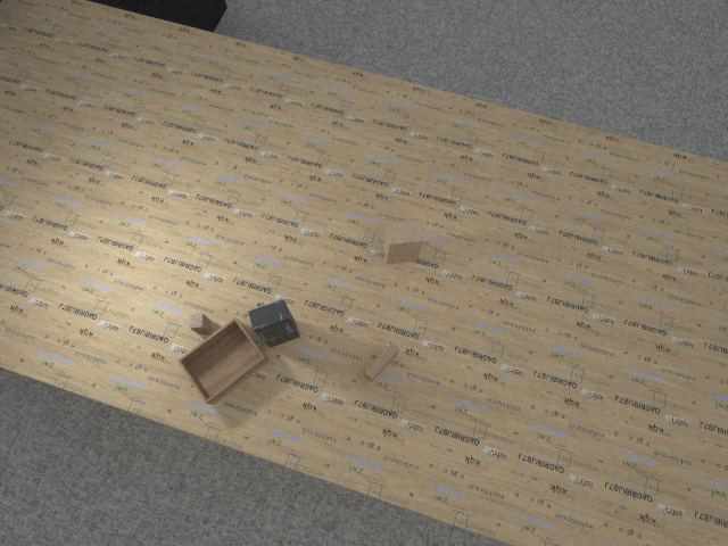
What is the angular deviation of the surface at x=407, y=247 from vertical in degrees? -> 2
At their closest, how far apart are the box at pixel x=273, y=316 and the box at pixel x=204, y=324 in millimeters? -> 111
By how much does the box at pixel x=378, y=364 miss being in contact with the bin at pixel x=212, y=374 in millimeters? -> 192
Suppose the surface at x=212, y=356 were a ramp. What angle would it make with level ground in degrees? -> 1
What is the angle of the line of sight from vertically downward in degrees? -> 20
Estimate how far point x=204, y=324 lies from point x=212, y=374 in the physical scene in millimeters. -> 102
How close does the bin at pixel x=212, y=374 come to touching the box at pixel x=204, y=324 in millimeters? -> 20
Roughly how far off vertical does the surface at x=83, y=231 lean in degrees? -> 90
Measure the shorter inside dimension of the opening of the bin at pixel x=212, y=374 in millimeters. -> 94
